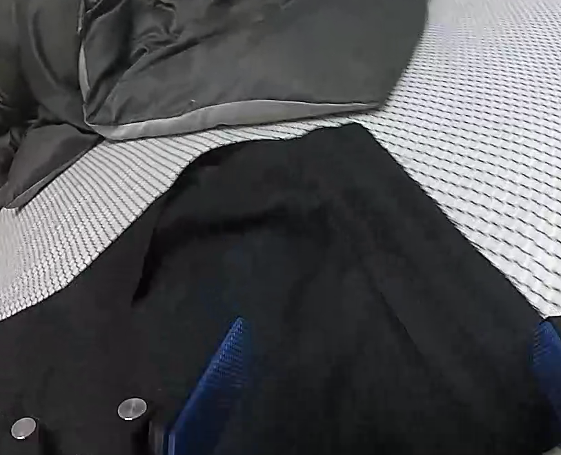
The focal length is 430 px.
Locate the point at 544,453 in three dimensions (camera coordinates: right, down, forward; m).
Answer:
(0.096, 0.092, 0.126)

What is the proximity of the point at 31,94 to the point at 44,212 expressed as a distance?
24.7 centimetres

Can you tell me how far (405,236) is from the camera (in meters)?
0.220

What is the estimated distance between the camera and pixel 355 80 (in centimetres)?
35.2

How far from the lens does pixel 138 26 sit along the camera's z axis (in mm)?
621

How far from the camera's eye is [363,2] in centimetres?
45.8

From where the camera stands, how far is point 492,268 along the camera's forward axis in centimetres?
18.9

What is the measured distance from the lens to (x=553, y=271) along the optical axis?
0.175 meters

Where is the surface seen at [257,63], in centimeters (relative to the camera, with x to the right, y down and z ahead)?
(-3.0, -17.1, 42.7)

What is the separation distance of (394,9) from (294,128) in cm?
21.9

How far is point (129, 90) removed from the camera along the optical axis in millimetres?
544

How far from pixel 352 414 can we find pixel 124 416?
114mm

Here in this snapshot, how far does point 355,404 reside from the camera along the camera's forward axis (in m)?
0.169

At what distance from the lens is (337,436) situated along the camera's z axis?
6.38 inches

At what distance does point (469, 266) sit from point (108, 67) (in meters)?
0.584

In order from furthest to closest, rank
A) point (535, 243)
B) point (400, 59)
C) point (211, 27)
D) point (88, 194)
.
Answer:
point (211, 27) > point (88, 194) > point (400, 59) > point (535, 243)

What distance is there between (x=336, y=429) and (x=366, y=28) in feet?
1.266

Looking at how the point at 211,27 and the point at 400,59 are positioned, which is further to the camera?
the point at 211,27

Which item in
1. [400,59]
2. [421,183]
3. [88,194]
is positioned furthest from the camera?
[88,194]

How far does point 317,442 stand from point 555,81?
0.992 ft

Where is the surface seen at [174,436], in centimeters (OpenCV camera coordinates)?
(-2.3, 4.1, 7.6)

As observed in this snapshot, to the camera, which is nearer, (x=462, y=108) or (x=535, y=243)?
(x=535, y=243)

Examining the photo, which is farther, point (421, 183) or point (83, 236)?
point (83, 236)
